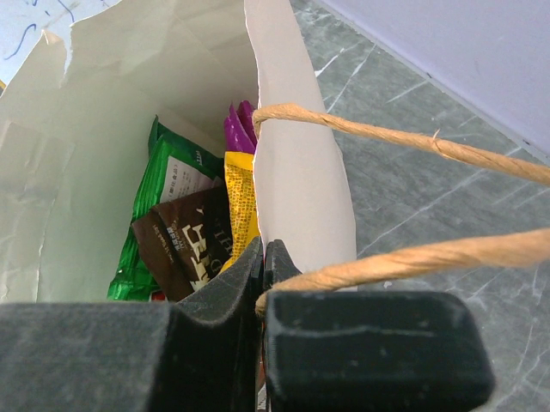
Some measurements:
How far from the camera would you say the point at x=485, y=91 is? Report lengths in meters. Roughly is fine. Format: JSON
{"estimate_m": 0.43}
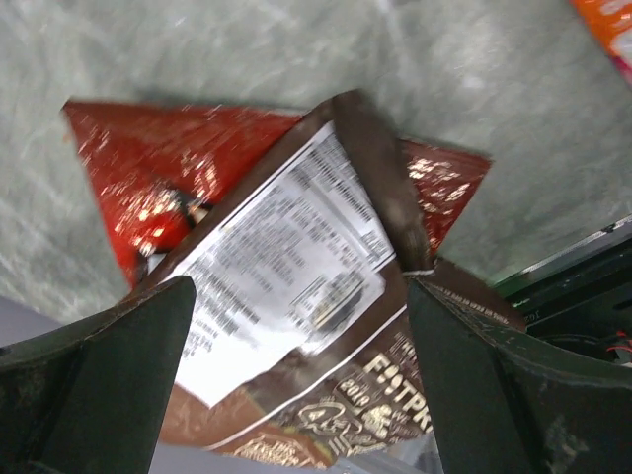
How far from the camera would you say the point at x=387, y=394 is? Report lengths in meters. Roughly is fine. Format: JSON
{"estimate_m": 0.18}
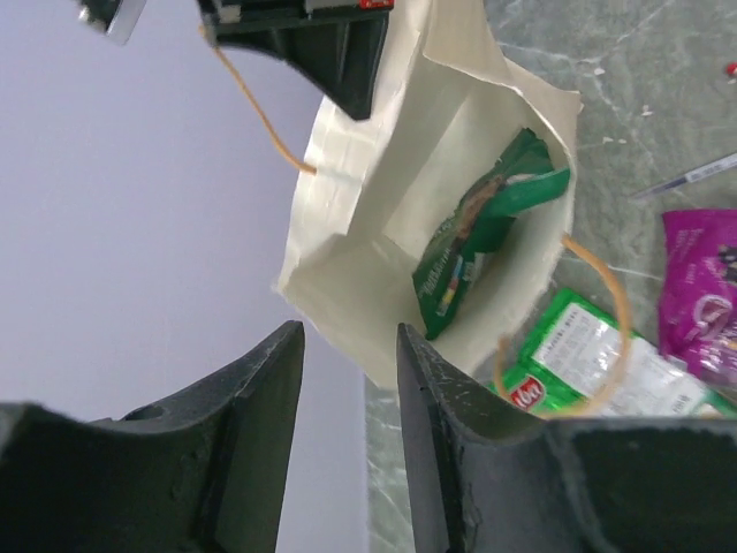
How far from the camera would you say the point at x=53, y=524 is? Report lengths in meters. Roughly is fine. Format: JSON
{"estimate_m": 0.04}
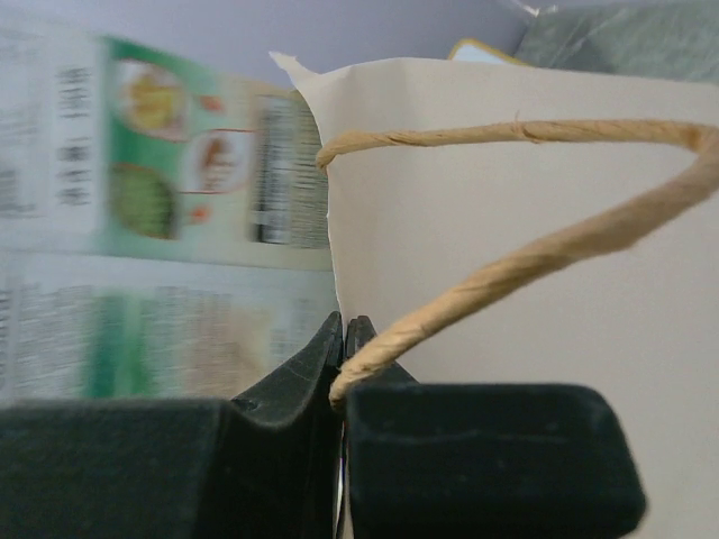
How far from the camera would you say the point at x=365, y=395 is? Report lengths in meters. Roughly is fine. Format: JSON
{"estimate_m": 0.04}
